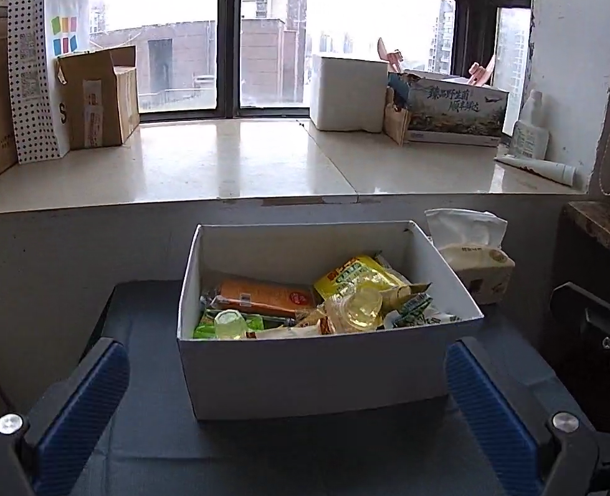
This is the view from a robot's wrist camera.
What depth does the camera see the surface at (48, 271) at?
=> approx. 20.3 in
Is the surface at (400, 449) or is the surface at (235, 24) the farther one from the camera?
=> the surface at (235, 24)
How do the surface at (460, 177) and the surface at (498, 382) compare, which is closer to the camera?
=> the surface at (498, 382)
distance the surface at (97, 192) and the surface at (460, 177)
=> approx. 24.8 in
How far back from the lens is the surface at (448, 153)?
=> approx. 31.7 in
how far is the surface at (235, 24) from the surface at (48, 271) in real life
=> approx. 29.8 in
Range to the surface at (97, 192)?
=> approx. 20.8 in
